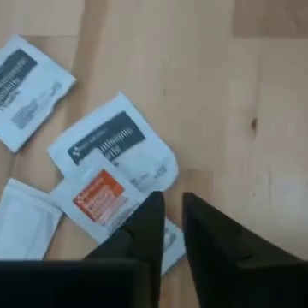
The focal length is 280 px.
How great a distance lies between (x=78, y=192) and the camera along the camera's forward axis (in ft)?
0.459

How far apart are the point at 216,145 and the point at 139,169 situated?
1.57 inches

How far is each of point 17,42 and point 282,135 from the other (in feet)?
0.514

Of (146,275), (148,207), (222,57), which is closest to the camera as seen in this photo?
(146,275)

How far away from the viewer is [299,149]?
13.4 centimetres

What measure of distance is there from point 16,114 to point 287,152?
14.3 cm

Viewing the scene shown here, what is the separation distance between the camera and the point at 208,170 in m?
0.136

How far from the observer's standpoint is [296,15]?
0.485ft

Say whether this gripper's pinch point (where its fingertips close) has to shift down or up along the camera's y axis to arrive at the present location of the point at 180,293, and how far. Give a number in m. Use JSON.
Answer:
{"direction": "down", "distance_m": 0.044}

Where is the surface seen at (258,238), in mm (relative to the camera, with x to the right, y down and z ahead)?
(26, 21, 69)

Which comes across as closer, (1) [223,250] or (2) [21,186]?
(1) [223,250]

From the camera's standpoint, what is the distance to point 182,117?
14.3 cm

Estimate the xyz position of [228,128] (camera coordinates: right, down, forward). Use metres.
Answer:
(0.037, -0.013, 0.139)

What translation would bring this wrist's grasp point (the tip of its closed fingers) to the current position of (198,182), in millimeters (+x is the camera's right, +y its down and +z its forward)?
(13, -5, 26)

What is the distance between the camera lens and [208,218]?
0.082 metres

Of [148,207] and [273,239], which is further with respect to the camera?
[273,239]

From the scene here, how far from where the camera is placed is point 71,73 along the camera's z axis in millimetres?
156

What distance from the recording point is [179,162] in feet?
0.455

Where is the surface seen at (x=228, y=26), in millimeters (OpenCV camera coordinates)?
(40, -69, 151)

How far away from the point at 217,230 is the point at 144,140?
76 millimetres

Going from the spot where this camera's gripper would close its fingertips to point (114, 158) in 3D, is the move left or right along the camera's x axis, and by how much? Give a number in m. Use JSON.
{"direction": "left", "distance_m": 0.029}

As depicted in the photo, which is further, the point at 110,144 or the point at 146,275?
the point at 110,144

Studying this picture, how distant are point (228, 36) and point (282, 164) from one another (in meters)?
0.073

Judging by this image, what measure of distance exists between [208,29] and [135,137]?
7.1cm

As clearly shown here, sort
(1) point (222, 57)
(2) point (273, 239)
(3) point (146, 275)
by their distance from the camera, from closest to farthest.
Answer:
(3) point (146, 275)
(2) point (273, 239)
(1) point (222, 57)

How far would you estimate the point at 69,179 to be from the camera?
0.464 ft

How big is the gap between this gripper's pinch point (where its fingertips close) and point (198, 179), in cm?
3.0
